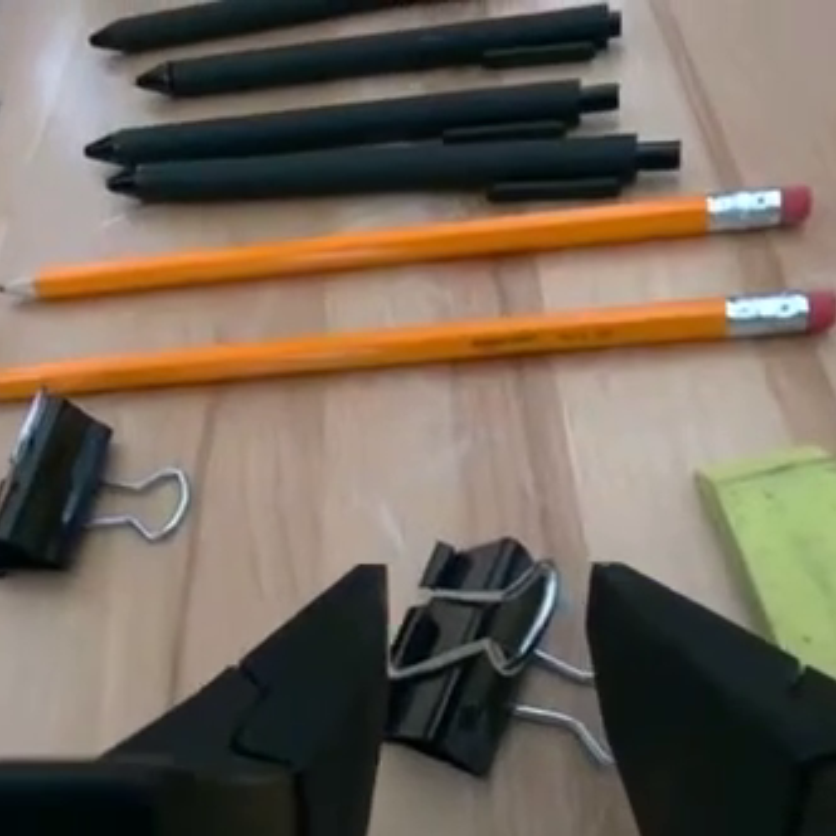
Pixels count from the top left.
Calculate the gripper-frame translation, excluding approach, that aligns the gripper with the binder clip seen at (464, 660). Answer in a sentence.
Go 0.002 m to the left and 0.015 m down.
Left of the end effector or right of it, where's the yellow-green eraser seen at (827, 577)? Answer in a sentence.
I'd say right.
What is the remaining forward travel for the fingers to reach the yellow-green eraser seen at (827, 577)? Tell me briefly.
Estimated 0.012 m.
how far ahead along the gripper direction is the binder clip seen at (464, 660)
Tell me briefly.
Approx. 0.007 m.
